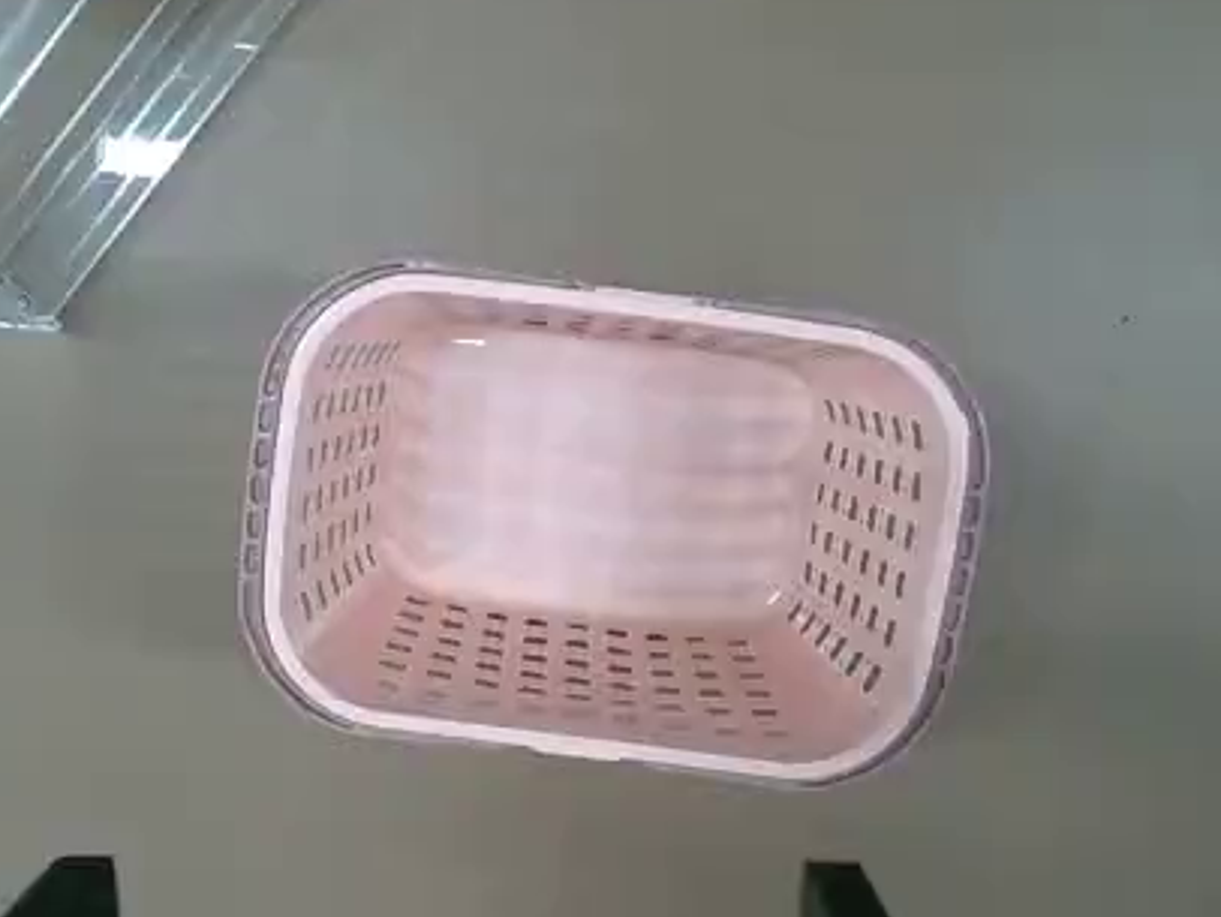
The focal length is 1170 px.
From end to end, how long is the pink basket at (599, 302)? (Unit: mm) 301mm
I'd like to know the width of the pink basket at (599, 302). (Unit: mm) 199mm
